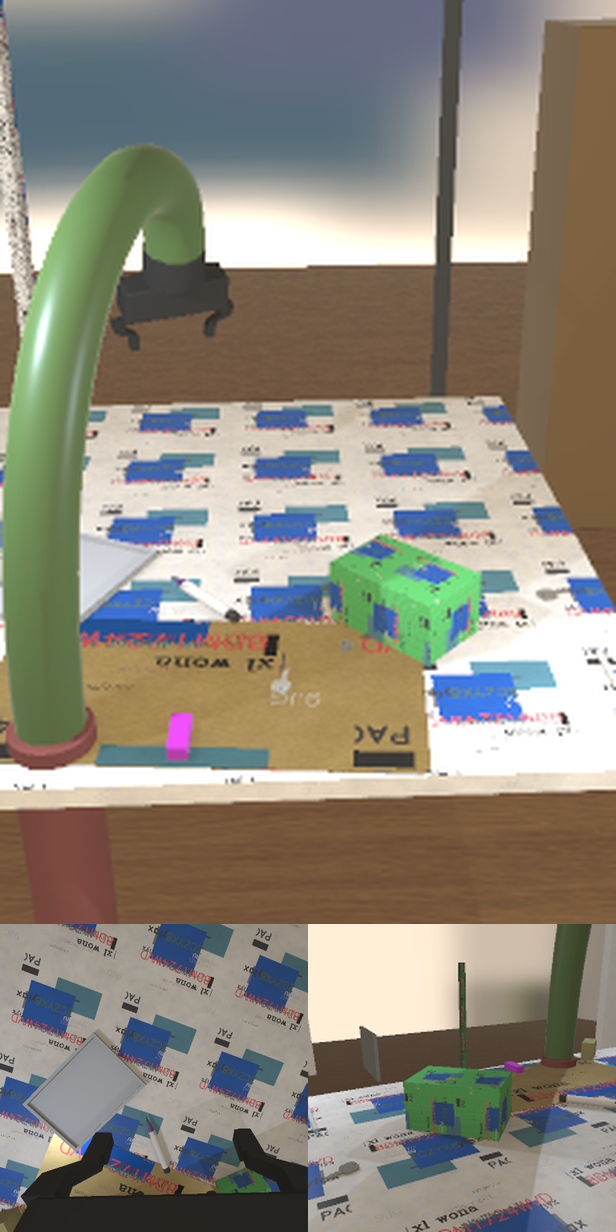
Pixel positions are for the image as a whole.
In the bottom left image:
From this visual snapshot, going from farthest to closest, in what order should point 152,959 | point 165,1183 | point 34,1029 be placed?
point 165,1183 > point 34,1029 > point 152,959

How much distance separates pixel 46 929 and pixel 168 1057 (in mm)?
333

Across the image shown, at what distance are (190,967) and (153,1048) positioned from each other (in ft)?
0.576

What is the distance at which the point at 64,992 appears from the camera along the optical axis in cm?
42.1

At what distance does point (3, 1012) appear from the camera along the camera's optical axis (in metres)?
0.432

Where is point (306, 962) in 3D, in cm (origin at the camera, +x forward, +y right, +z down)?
(38.9, 30.7, -23.3)

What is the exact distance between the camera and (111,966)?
0.409 m

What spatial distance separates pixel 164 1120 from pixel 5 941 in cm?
46.5

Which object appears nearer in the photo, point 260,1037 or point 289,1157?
point 260,1037

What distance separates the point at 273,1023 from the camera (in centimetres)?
40.9

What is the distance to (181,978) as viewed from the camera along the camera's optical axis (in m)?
0.406

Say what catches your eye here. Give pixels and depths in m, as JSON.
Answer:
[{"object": "tray", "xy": [84, 1092], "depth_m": 0.444}, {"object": "marker", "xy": [158, 1148], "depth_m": 0.442}, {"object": "block", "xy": [1, 1222], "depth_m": 0.455}]

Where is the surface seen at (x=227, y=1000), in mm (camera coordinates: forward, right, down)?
(407, 150, -157)

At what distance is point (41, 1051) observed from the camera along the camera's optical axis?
1.444ft

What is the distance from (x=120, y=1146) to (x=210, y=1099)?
225 millimetres

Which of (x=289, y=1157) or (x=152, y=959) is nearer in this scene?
(x=152, y=959)

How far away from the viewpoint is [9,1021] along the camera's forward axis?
43.4cm

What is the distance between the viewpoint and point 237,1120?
1.453 ft
